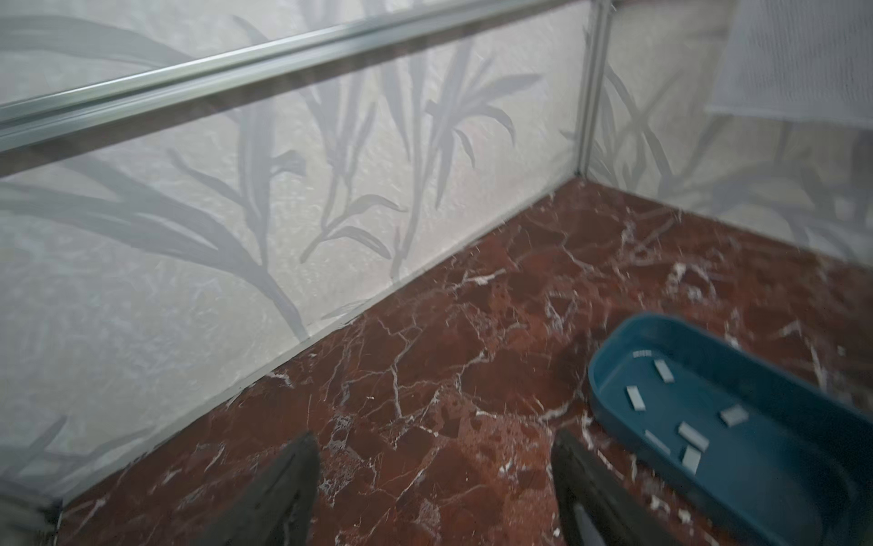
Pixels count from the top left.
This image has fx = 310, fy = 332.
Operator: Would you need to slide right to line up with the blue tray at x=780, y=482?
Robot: yes
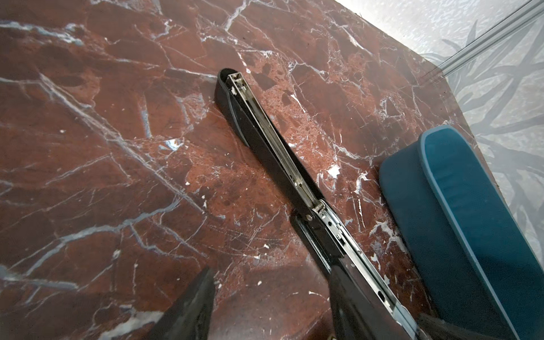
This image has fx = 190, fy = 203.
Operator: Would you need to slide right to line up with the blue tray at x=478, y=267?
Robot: yes
